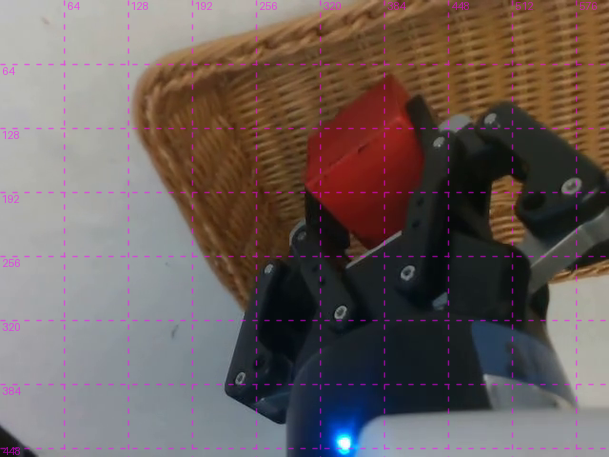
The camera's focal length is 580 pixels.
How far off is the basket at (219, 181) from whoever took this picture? roughly 13.1 inches
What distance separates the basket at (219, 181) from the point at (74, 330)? roughly 8.8 inches
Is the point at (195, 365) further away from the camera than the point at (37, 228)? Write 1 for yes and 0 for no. 1
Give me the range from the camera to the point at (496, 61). roughly 12.3 inches
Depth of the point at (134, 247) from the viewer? roughly 16.4 inches
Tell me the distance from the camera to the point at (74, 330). roughly 18.6 inches
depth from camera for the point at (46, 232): roughly 16.3 inches
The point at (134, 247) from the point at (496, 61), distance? roughly 10.5 inches
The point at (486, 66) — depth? roughly 12.5 inches
